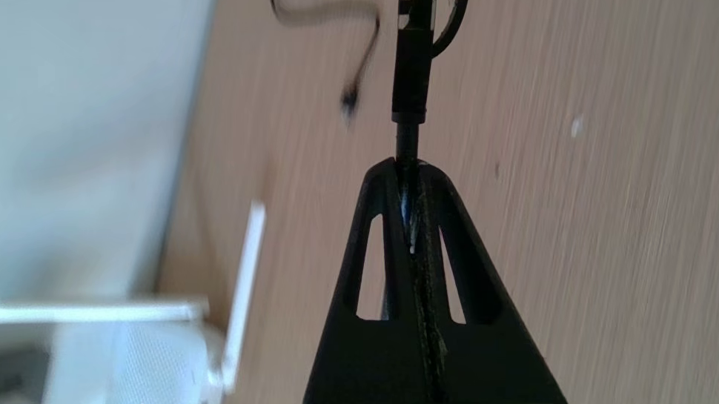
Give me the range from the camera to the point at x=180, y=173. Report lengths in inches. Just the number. 23.1
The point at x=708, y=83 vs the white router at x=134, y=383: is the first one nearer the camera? yep
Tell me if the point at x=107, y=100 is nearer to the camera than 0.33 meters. nope
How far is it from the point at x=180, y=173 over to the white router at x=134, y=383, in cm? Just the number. 24.2
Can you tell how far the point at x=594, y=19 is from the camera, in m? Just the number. 0.382
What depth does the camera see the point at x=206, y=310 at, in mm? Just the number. 532
